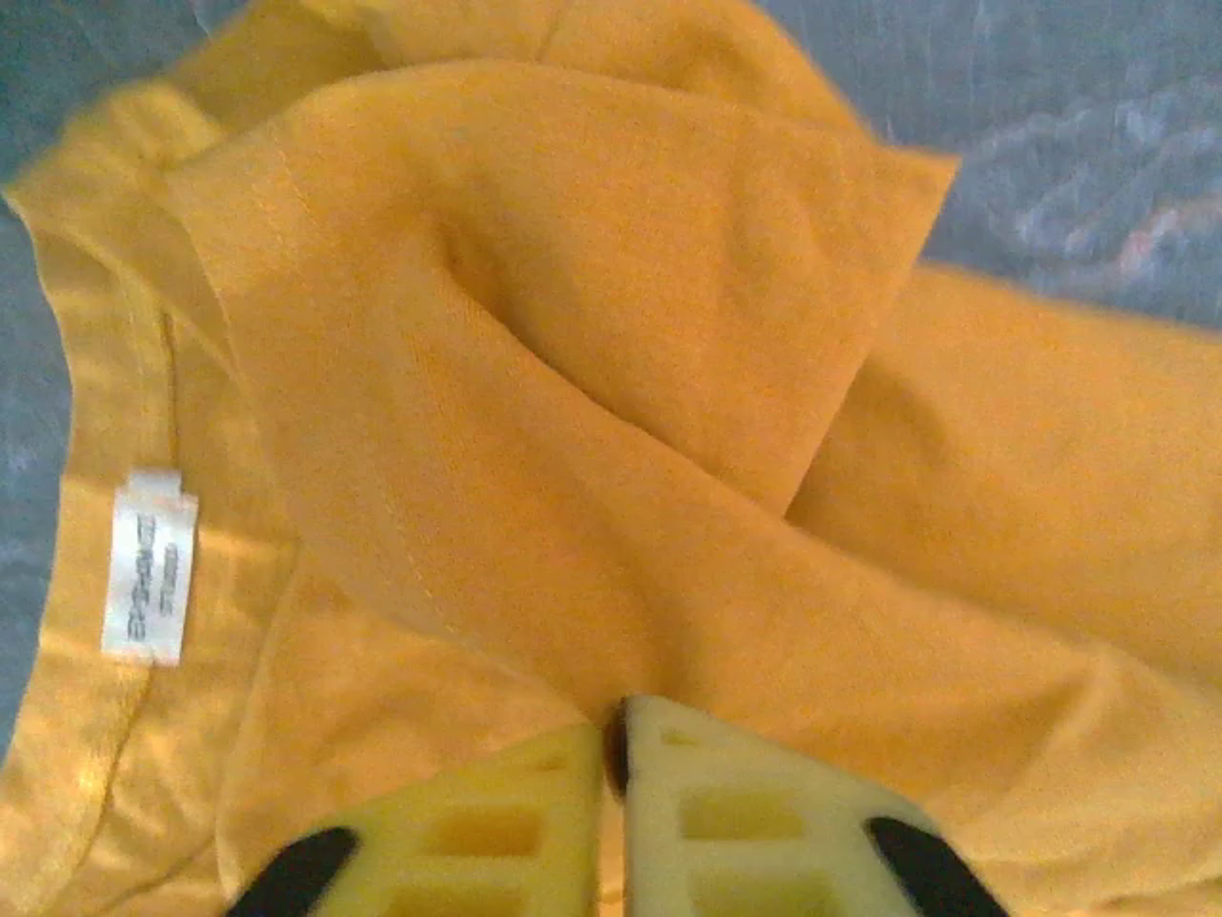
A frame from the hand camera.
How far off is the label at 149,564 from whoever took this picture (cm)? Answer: Approximately 16.8cm.
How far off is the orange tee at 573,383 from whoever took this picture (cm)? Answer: Approximately 16.1cm.
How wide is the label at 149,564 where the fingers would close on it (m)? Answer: Approximately 0.017m.
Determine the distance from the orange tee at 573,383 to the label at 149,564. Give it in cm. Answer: Approximately 10.4cm.
